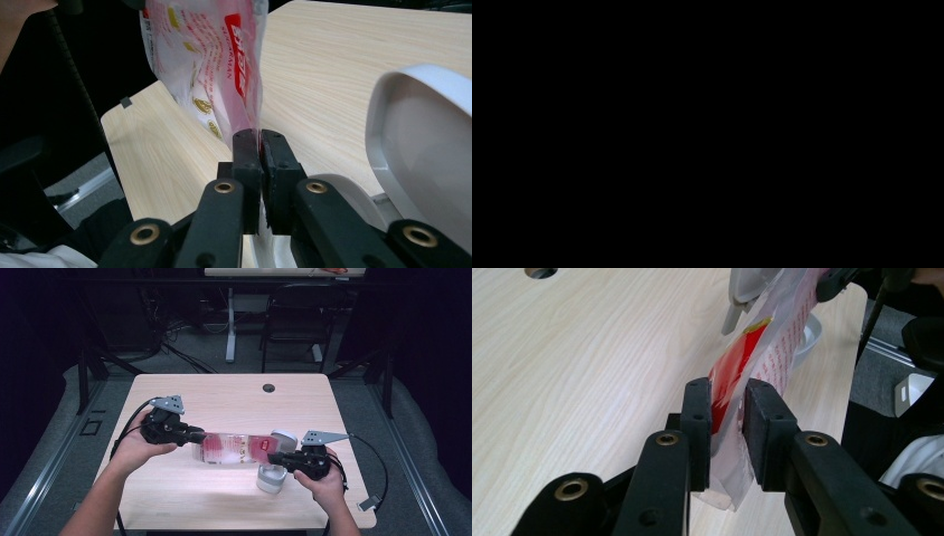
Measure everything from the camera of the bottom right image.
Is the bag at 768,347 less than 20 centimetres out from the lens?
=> yes
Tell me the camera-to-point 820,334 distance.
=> 28.6 centimetres
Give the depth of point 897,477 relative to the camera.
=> 36.9 centimetres
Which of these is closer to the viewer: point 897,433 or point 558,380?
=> point 558,380
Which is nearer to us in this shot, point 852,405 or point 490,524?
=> point 490,524
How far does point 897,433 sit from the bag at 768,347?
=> 42.6 centimetres
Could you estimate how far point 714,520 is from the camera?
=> 28.2 centimetres
